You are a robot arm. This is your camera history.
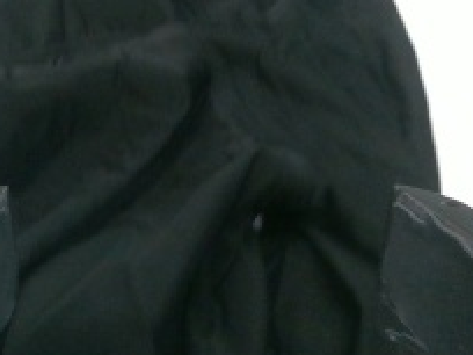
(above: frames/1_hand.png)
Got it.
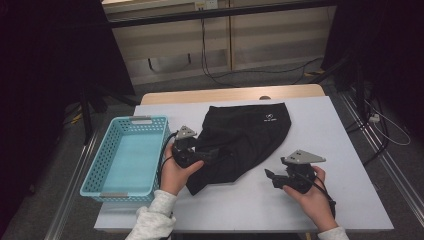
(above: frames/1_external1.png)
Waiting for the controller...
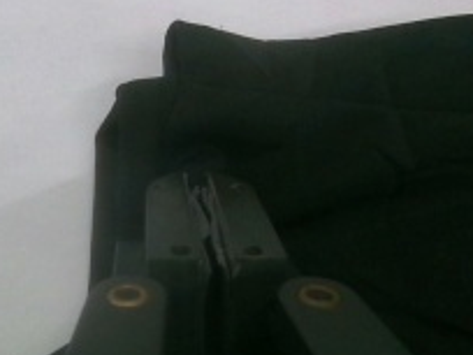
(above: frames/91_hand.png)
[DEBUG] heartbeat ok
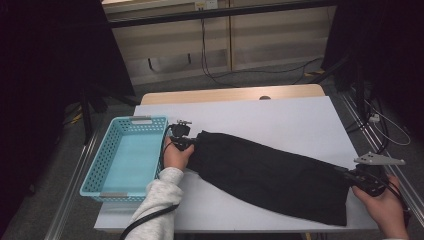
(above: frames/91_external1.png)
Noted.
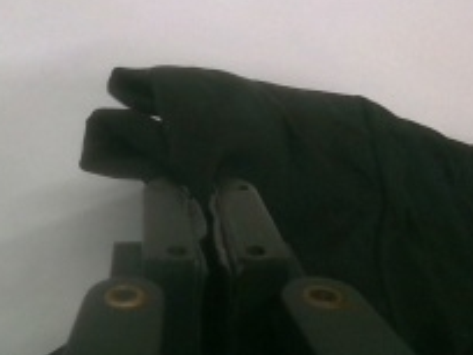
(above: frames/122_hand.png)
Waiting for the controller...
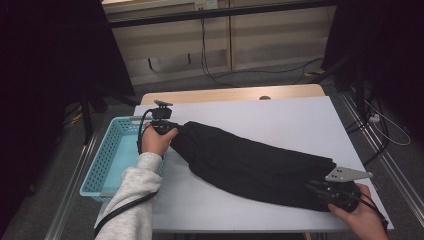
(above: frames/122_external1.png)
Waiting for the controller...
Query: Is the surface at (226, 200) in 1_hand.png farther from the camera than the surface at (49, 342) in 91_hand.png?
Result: yes
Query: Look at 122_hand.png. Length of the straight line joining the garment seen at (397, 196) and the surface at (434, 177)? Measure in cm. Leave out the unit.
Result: 2.9
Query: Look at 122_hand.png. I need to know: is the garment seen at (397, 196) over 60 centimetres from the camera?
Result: no
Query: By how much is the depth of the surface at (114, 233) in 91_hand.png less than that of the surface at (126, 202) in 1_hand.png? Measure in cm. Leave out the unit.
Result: 7.8
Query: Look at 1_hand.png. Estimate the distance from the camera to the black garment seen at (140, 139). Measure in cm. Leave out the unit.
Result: 18.7
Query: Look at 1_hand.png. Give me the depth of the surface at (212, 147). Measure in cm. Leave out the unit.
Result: 21.0
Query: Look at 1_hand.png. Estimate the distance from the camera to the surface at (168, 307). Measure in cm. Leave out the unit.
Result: 14.0
